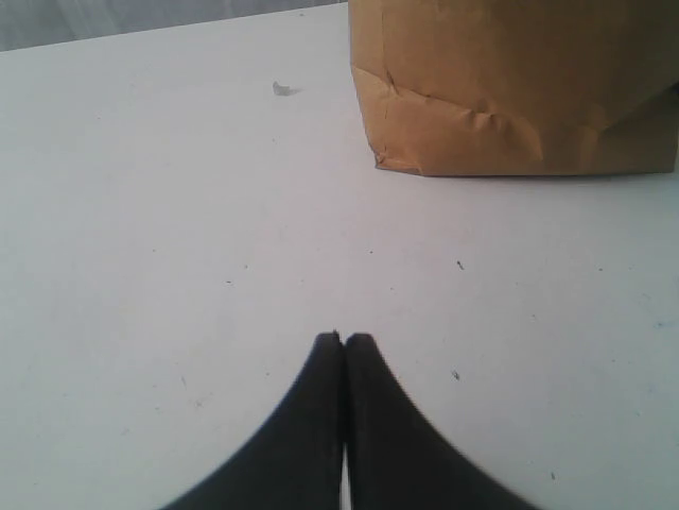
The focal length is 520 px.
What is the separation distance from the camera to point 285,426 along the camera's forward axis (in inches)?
3.10

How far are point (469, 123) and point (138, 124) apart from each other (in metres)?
0.29

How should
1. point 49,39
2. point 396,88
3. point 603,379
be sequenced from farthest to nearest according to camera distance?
point 49,39 > point 396,88 > point 603,379

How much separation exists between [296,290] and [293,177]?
10.9 centimetres

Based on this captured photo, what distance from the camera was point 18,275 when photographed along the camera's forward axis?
311 millimetres

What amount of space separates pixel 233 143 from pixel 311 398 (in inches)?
13.56

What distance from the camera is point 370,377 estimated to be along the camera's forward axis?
9.4 cm

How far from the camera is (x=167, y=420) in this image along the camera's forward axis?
0.23m

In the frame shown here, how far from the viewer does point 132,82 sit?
1.707 feet

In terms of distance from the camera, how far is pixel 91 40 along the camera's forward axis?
0.63 m

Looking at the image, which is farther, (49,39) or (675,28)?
(49,39)

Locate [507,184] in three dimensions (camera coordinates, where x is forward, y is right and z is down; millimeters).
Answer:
(336, 109, -30)

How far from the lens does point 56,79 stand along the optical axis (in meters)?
0.54

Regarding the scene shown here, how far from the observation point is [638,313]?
249 millimetres

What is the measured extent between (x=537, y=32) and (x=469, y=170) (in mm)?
96

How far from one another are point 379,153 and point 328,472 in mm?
295

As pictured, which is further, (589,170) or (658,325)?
(589,170)

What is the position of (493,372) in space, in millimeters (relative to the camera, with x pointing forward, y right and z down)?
(231, 69, 62)

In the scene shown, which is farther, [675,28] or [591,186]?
[591,186]

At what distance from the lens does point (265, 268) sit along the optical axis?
0.30m

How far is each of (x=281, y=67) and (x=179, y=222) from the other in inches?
9.49

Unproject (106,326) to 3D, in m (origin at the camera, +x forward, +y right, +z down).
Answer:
(0.273, -0.120, 0.049)

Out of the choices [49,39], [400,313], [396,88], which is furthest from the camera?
[49,39]
